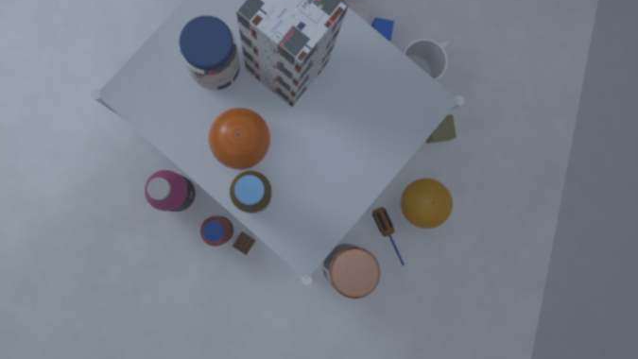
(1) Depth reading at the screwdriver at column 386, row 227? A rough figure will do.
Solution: 88 centimetres.
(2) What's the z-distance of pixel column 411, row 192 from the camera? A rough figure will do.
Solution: 85 centimetres.
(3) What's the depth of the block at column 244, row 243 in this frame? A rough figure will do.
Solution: 87 centimetres.
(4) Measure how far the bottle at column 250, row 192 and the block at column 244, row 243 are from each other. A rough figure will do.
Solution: 33 centimetres.
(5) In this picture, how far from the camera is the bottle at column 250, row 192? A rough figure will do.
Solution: 55 centimetres.
